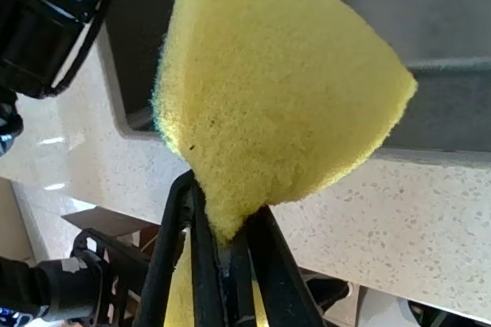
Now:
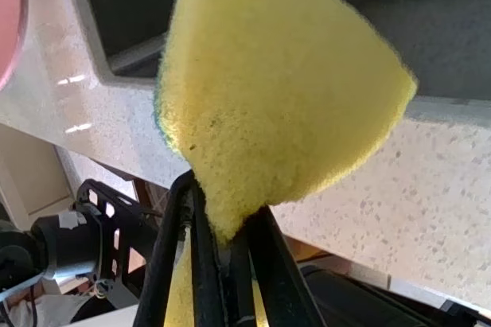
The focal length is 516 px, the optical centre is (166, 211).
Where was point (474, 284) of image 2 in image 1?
[464, 294]
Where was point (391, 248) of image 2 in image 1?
[394, 270]
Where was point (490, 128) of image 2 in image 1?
[475, 168]
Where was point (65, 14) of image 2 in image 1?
[91, 76]
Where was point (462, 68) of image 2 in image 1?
[444, 128]
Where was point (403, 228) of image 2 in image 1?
[404, 252]
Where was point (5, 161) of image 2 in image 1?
out of view
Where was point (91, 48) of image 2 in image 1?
[114, 105]
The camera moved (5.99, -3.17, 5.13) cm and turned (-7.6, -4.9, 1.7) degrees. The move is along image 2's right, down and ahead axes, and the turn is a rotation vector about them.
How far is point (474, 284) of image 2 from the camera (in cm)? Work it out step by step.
Match in image 1: (464, 294)
Lens distortion: small
Without the rotation = (464, 294) rotated by (7.6, 4.9, -1.7) degrees = (524, 218)
Disparity in y = 218 - 284 = -66 px
Pixels from centre = 218 - 211 = 7 px
Depth = (focal length * move down - pixels from centre * move ahead) / disparity = (516 * (-3.17) - 7 * 5.13) / (-66) = (-1635.72 - 35.91) / (-66) = -1671.63 / (-66) = 25.3 cm
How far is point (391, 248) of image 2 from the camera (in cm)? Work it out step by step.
Match in image 1: (394, 270)
Lens distortion: small
Without the rotation = (394, 270) rotated by (7.6, 4.9, -1.7) degrees = (448, 195)
Disparity in x = 448 - 391 = 57 px
Pixels from centre = 448 - 166 = 282 px
Depth = (focal length * move right - pixels from centre * move ahead) / disparity = (516 * 5.99 - 282 * 5.13) / 57 = (3090.84 - 1446.66) / 57 = 1644.18 / 57 = 28.8 cm
